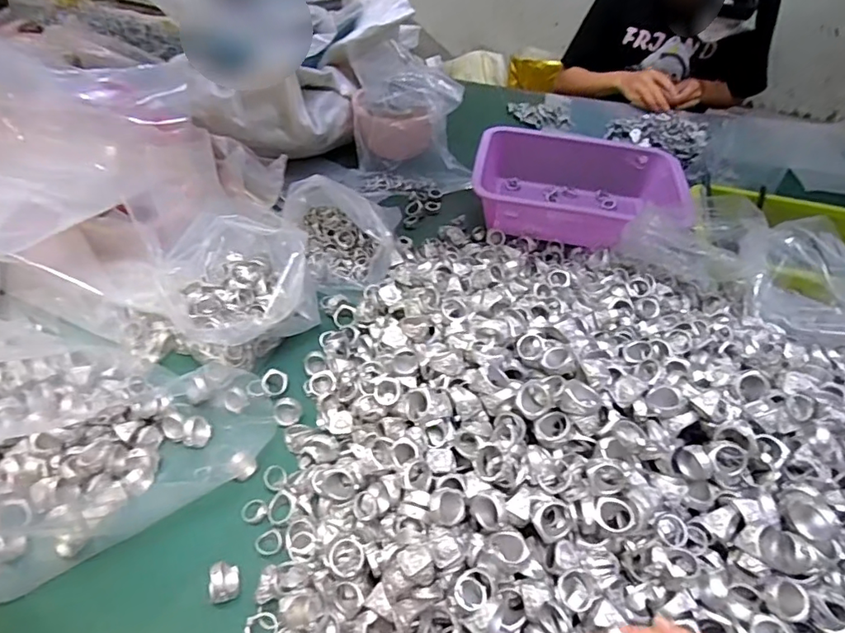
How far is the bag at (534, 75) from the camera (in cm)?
171.8
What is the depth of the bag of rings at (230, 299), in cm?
57.2
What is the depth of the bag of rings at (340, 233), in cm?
67.9
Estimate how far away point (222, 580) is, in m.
0.400
